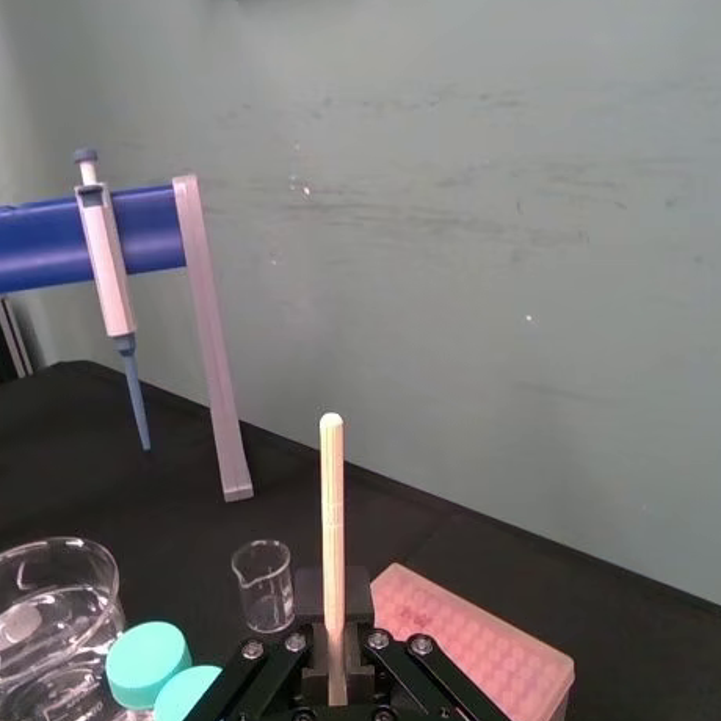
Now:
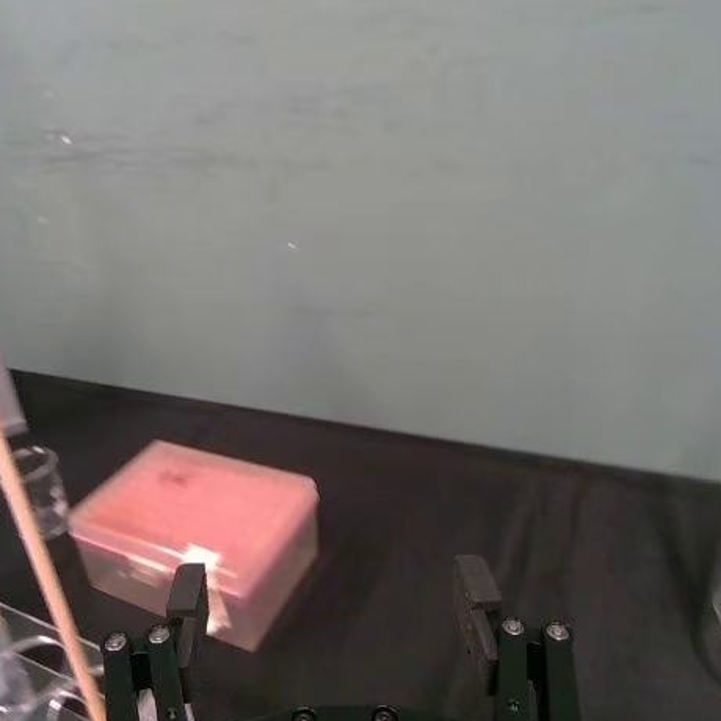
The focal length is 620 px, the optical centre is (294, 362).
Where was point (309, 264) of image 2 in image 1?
[548, 340]
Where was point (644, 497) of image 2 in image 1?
out of view
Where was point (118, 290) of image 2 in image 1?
[338, 337]
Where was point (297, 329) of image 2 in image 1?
[523, 405]
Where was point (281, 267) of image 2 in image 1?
[515, 339]
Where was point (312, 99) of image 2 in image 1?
[578, 169]
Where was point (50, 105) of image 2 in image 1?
[297, 158]
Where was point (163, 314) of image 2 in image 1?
[380, 366]
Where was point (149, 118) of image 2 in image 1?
[393, 176]
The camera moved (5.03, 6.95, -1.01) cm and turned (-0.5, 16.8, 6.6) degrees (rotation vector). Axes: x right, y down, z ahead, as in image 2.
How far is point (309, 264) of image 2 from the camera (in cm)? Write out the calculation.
Same point in image 1: (548, 340)
Lens distortion: small
With the camera's turn undone = (548, 340) rotated by (0.5, -16.8, -6.6) degrees = (350, 319)
Shift in y = 319 − 264 = 55 px
Pixels from centre = 319 − 362 = -43 px
Depth = (focal length × move down − pixels from centre × move ahead) ÷ shift = (620 × 6.95 − (-43) × (-1.01)) ÷ 55 = (4309 − 43.43) ÷ 55 = 4265.57 ÷ 55 = 77.6 cm
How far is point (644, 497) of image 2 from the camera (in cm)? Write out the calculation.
Same point in image 1: out of view, so can't triangulate
Estimated depth ≈ 39.3 cm
